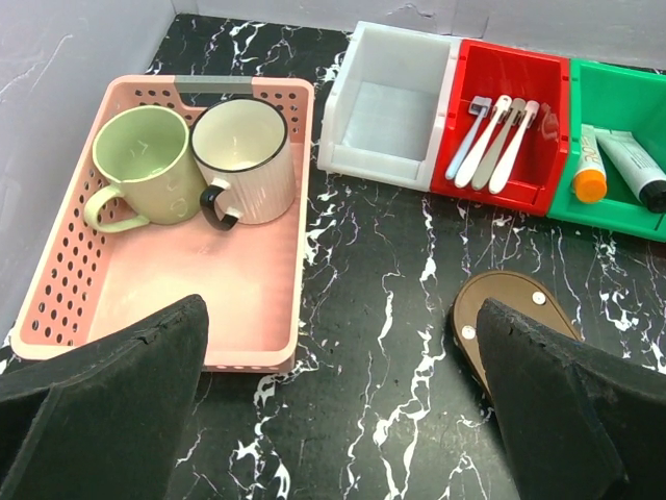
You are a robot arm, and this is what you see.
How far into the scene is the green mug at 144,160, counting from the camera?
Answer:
17.8 inches.
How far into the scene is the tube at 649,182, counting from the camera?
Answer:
16.9 inches.
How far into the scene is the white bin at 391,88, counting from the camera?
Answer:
22.3 inches.
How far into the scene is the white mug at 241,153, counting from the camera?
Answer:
17.5 inches.
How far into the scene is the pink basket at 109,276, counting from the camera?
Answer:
17.1 inches.
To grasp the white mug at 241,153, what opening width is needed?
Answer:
3.2 inches.
